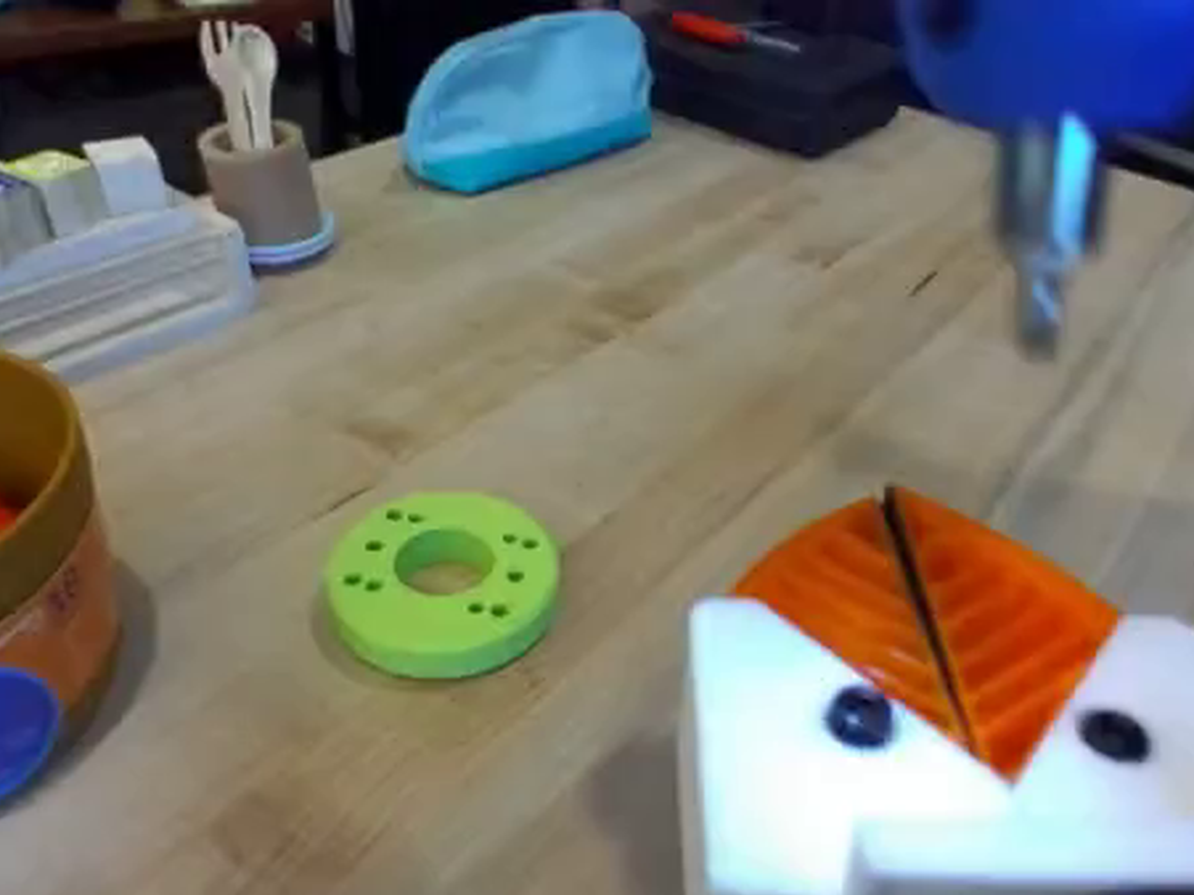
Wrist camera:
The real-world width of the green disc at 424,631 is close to 3.4 inches.
